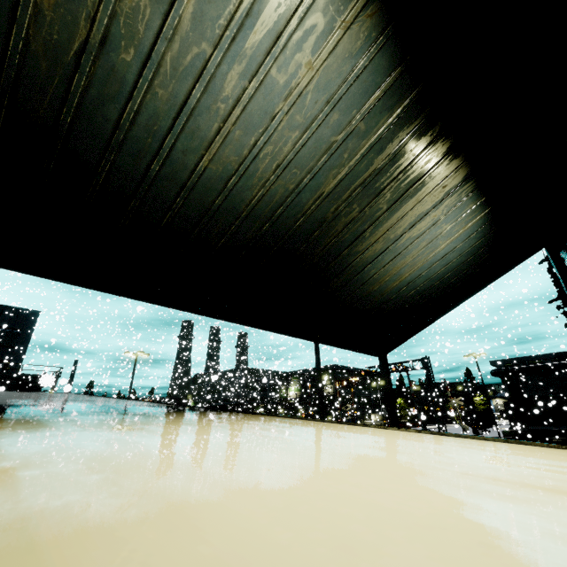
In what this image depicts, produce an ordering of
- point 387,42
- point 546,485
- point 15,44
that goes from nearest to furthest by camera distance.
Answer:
point 546,485 < point 15,44 < point 387,42

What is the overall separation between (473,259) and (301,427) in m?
7.68

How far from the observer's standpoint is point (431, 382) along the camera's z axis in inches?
1204

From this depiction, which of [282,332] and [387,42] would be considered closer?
[387,42]

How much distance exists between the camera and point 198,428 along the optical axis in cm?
209

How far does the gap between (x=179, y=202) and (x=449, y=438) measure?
13.5 feet

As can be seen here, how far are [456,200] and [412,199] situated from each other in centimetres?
118

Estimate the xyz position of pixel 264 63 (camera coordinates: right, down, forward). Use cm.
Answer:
(-22, -251, 323)

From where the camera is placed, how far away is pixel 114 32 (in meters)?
2.71

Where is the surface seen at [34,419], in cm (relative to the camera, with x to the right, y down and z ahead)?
(-195, 107, 222)

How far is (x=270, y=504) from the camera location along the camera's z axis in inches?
27.2

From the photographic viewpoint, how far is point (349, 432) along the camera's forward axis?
2188 mm

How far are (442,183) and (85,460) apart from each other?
249 inches

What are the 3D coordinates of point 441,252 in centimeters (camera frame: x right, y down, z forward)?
(398, -77, 714)

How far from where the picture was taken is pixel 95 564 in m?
0.43

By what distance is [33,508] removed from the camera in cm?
61

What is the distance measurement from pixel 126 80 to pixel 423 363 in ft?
117

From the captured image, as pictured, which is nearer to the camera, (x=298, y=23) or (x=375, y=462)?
(x=375, y=462)

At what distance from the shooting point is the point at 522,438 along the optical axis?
28906mm

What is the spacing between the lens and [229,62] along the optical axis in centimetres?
313

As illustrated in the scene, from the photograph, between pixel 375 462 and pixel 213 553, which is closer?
pixel 213 553

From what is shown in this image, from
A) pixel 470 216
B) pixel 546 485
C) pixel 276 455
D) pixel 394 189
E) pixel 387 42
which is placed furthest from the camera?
pixel 470 216

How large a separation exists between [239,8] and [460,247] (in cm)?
686
